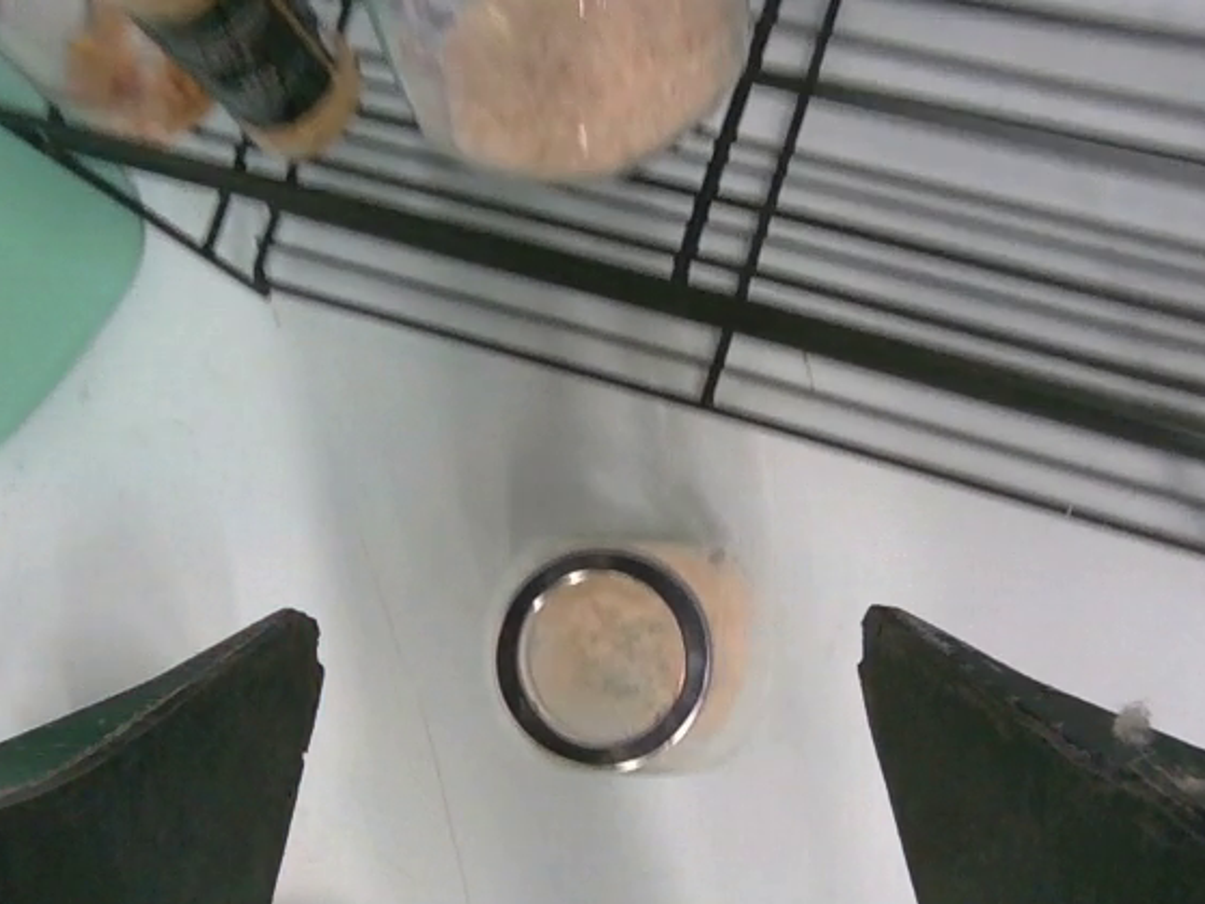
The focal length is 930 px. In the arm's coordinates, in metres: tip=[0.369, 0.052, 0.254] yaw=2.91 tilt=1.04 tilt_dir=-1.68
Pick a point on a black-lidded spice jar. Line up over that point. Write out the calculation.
Black-lidded spice jar: at (270, 63)
Going straight down, the gripper lands at: (682, 641)
Error right in the picture: about -0.094 m
Error up in the picture: about 0.144 m
Picture right, in the arm's axes = (cos(yaw), sin(yaw)) = (cos(2.91), sin(2.91)) = (-0.973, 0.230)
Picture up, in the arm's axes = (-sin(yaw), cos(yaw)) = (-0.230, -0.973)
Move = error right * picture right + error up * picture up = -0.094 * (-0.973, 0.230) + 0.144 * (-0.230, -0.973) = (0.058, -0.162) m
New position = tip + move = (0.369, 0.052) + (0.058, -0.162) = (0.427, -0.110) m
Distance to move = sqrt(0.058^2 + (-0.162)^2) = 0.172 m
Lined up already (within 0.02 m)? 0.172 >= 0.02, so no
